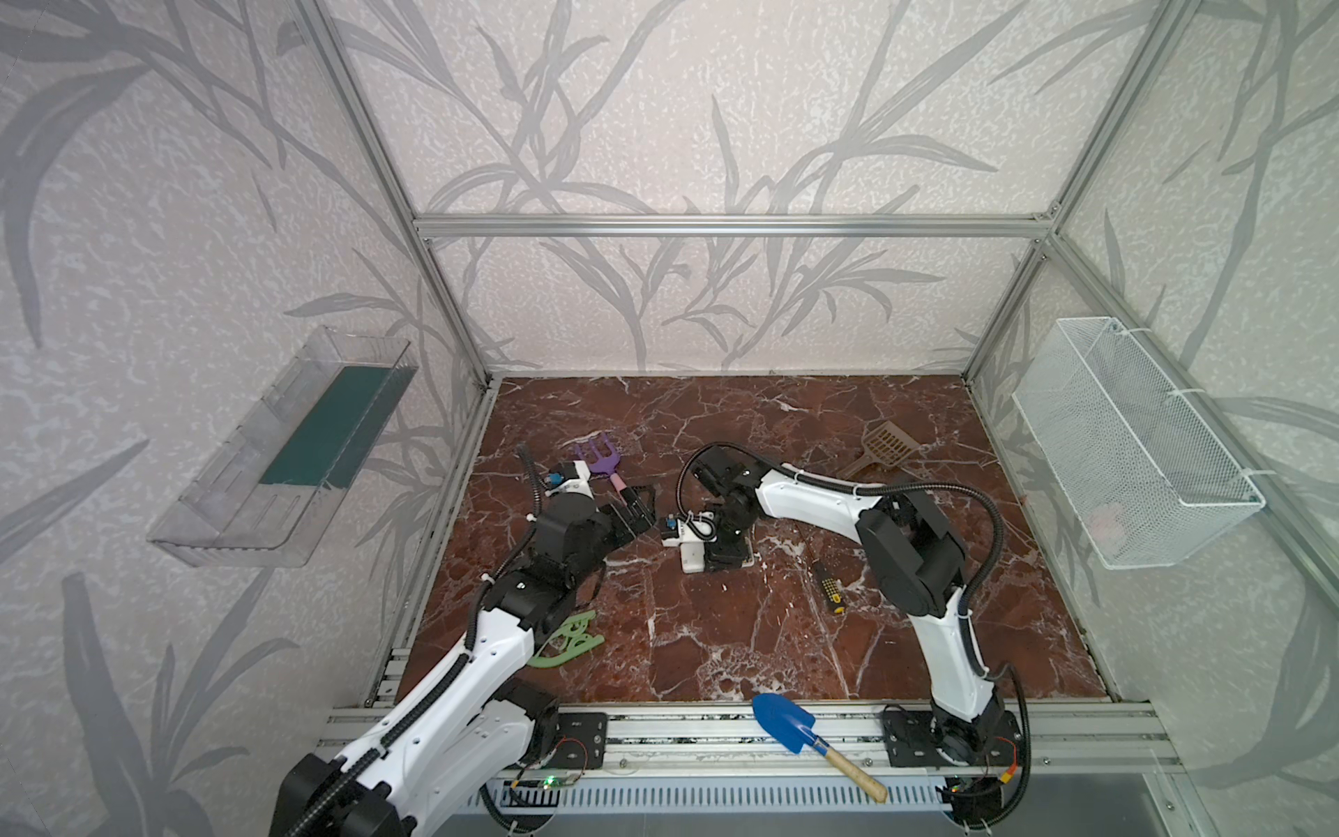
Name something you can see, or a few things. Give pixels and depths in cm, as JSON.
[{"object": "black yellow screwdriver", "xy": [830, 587], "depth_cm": 88.8}, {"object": "blue shovel wooden handle", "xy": [791, 724], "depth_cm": 76.9}]
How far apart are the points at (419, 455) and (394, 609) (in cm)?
29.0
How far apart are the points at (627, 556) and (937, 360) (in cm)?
88.7
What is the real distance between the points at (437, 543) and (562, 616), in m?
0.527
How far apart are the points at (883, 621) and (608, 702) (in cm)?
47.0
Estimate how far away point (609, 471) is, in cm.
106.9
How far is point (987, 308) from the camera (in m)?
1.154
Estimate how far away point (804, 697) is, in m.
0.801
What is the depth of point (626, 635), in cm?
86.1
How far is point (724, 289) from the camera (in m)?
1.117
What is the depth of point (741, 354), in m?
1.255
